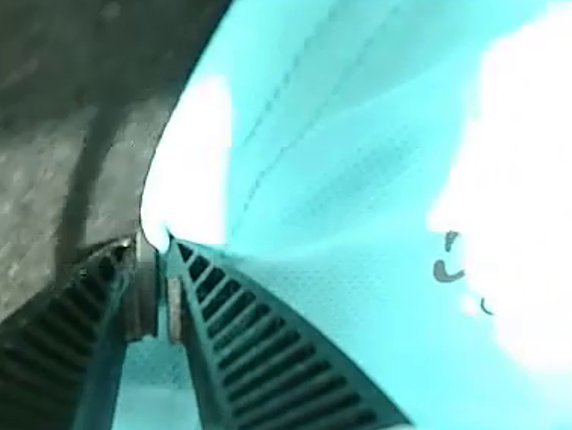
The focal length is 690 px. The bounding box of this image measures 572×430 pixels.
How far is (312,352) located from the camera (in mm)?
100

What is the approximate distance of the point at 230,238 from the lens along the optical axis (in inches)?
5.27

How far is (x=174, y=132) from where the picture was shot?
12.0cm

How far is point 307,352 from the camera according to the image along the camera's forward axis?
0.328 feet

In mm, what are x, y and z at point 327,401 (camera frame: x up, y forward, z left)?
(-24, 91, -5)

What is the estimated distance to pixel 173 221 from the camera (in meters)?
0.13

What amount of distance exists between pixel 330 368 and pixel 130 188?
0.05 metres

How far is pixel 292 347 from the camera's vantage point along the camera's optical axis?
0.10 metres

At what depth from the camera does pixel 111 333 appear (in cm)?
10.8

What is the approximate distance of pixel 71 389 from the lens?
0.09 metres

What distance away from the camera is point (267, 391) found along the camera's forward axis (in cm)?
9.3

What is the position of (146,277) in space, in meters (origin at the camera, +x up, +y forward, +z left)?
(-0.012, 0.129, 0.026)

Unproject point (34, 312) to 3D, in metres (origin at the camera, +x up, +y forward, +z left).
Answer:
(-0.015, 0.103, 0.038)
